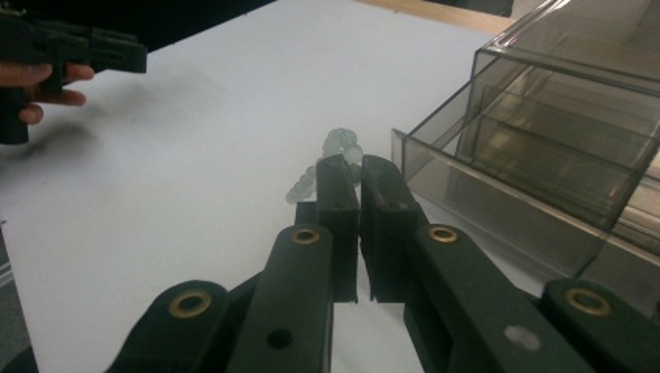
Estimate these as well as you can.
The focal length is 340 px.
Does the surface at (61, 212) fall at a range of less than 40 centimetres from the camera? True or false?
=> true
